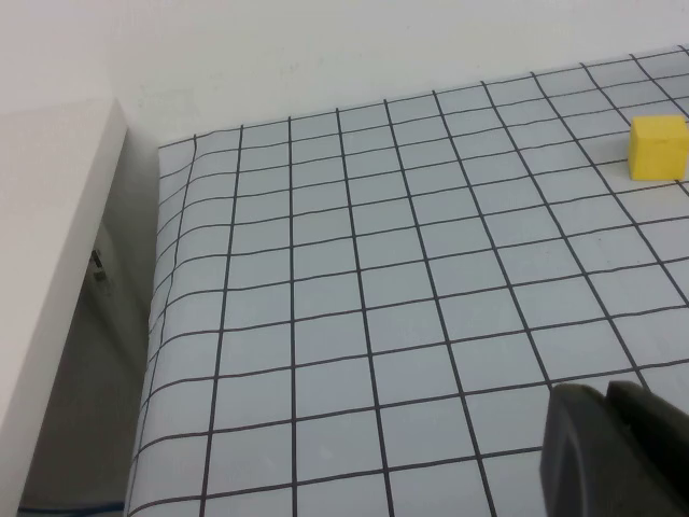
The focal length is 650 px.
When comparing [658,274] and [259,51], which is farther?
[259,51]

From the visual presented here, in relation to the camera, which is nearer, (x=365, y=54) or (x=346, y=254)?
(x=346, y=254)

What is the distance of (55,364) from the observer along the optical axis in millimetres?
436

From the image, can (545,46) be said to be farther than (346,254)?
Yes

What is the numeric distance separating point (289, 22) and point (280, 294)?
306 mm

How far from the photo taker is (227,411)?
0.415 meters

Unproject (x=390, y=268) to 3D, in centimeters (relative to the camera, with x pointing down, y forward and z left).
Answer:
(0.3, 50.0, -3.3)

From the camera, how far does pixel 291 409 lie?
1.345 feet

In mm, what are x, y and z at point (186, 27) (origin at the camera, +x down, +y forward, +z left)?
(-232, 645, 157)

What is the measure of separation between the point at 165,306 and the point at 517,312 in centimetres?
26.4

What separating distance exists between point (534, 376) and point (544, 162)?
0.246 m

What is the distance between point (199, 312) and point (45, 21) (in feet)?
1.152

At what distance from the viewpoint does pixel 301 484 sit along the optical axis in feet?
1.213

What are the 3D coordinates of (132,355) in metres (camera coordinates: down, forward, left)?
(0.107, 0.773, 0.252)

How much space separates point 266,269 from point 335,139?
20.4cm

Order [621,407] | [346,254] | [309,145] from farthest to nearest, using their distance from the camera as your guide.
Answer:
[309,145]
[346,254]
[621,407]

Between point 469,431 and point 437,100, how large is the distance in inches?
16.49

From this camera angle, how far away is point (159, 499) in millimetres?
374

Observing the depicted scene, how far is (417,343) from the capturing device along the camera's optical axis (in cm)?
43.9

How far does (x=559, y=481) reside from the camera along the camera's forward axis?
10.6cm

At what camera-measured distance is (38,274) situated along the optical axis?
1.543 ft

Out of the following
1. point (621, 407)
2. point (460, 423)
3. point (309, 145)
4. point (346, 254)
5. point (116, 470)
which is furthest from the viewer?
point (116, 470)

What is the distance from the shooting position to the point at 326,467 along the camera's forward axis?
14.77 inches
